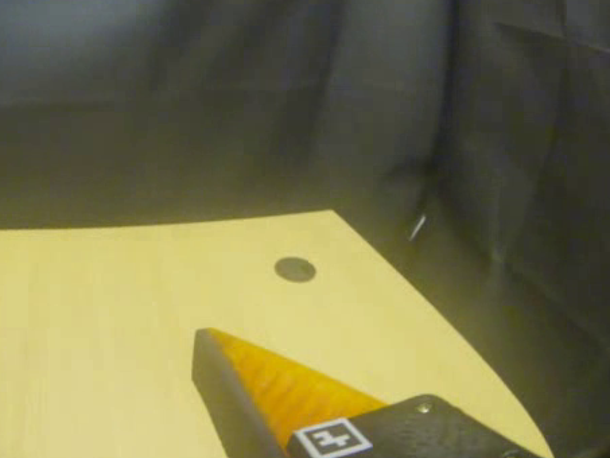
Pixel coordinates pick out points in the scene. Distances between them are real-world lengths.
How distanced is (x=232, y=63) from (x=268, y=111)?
0.299 feet

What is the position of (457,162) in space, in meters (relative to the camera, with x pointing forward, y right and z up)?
(0.672, 0.258, 0.103)

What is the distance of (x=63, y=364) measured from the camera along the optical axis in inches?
12.28

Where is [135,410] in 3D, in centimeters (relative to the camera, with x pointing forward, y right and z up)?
(30.0, -11.4, -16.7)

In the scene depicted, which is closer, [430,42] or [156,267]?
[156,267]

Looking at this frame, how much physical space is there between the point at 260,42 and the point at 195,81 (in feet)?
0.36

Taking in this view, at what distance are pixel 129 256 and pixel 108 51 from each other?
0.952ft

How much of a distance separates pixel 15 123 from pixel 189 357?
39.4 cm

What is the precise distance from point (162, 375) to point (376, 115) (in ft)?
1.68

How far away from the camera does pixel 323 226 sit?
61.4 cm

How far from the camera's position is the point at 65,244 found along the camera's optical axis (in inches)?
17.77

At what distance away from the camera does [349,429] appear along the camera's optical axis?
3.63 inches

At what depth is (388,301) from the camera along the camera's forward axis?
495 mm

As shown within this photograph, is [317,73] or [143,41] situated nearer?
[143,41]

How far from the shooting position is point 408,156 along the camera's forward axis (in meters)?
0.72

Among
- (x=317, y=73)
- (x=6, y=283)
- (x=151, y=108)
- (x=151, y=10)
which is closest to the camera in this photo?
(x=6, y=283)

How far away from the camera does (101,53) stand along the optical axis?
44.6cm

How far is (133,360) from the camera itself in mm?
342

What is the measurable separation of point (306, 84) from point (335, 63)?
58mm

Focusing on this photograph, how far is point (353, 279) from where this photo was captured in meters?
0.52

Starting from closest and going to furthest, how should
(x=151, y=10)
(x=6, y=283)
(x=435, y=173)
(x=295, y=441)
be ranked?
(x=295, y=441), (x=6, y=283), (x=151, y=10), (x=435, y=173)

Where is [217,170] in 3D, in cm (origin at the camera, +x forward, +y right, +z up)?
(59.6, -12.3, 9.3)
